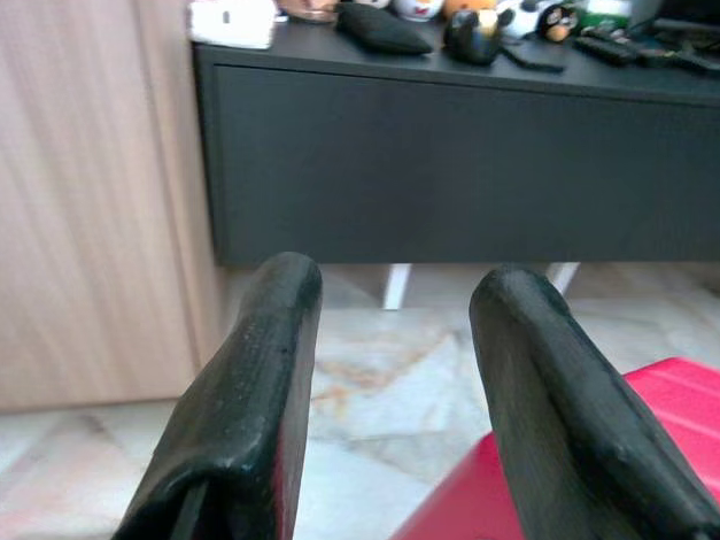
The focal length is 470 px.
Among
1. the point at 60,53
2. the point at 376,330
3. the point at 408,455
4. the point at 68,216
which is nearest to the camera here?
the point at 60,53

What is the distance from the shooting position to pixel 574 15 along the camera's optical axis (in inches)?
35.23

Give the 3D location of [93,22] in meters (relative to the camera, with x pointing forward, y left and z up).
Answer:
(0.373, 0.217, 0.201)

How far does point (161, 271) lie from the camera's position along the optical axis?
21.89 inches

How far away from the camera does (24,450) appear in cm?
72.5

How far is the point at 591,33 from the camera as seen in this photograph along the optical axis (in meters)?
0.94

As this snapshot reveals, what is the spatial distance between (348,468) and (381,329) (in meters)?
0.33

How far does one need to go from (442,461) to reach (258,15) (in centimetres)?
73.9

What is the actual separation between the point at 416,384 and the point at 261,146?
0.55m

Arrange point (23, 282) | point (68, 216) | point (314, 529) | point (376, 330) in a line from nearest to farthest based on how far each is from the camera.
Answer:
point (68, 216)
point (23, 282)
point (314, 529)
point (376, 330)

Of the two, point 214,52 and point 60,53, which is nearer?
point 60,53

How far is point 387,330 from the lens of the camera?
40.58 inches

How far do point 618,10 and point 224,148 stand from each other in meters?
0.89

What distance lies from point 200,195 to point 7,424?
0.52 metres

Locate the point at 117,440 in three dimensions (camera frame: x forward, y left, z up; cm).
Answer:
(75.6, 39.9, -28.0)

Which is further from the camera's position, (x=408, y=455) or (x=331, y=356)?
(x=331, y=356)

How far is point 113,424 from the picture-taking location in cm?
77.5

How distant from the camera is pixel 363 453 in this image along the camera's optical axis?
0.80 m

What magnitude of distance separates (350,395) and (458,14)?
67.8 cm

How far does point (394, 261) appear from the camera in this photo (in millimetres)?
850

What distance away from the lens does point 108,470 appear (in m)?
0.72

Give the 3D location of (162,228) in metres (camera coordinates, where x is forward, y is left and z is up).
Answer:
(0.515, 0.221, 0.047)

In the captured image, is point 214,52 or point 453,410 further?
point 453,410
